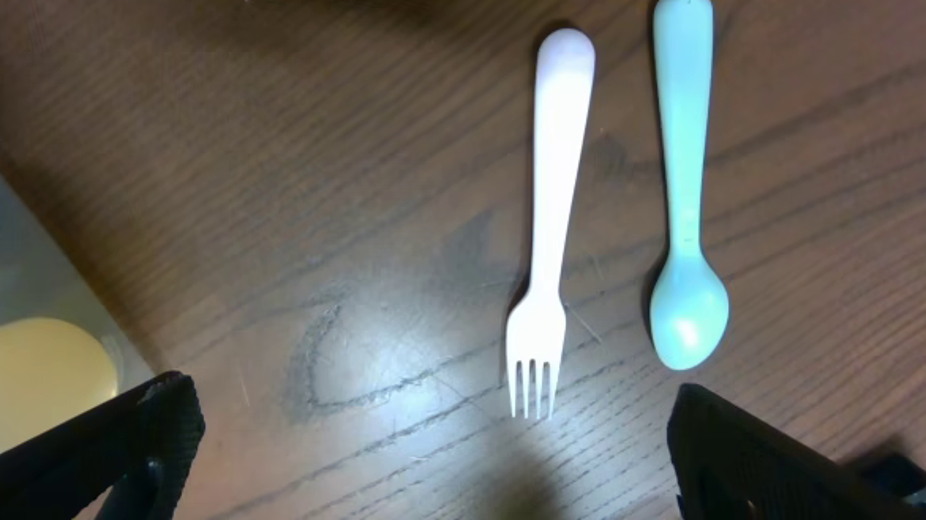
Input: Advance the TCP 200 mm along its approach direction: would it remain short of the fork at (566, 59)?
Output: no
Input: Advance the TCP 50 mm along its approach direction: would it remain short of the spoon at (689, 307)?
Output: yes
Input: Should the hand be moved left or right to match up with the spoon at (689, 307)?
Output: Pretty sure it's right.
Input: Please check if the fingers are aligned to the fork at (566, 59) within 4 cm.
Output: no
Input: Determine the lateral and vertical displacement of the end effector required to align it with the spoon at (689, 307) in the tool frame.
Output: Move the gripper 108 mm to the right and 45 mm down.
